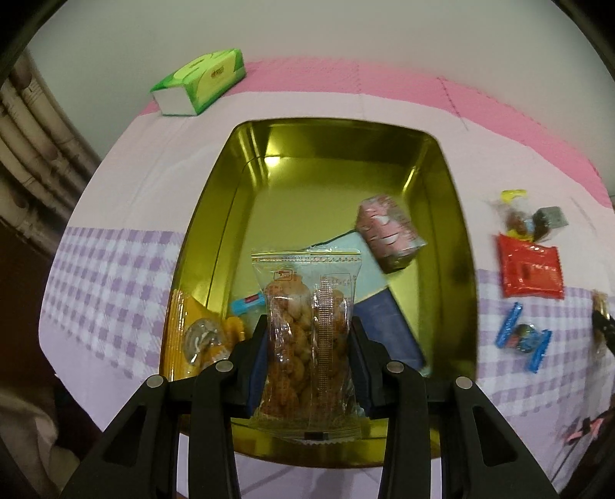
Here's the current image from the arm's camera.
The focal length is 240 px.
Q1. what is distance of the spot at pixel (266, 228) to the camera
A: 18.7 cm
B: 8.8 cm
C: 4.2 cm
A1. A

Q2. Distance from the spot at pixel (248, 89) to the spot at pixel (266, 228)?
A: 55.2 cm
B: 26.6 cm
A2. B

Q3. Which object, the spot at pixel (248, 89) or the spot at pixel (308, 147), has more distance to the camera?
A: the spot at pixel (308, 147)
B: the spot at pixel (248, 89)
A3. B

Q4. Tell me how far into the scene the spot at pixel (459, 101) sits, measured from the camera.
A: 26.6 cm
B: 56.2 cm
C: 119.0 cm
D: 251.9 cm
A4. A

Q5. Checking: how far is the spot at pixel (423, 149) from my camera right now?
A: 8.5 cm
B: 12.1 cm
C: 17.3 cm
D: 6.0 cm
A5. C

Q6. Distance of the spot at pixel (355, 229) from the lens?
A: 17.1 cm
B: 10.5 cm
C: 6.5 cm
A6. A

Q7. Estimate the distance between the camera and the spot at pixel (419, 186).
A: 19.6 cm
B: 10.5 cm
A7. A

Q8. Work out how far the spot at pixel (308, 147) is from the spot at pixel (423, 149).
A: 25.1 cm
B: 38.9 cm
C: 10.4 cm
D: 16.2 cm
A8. C

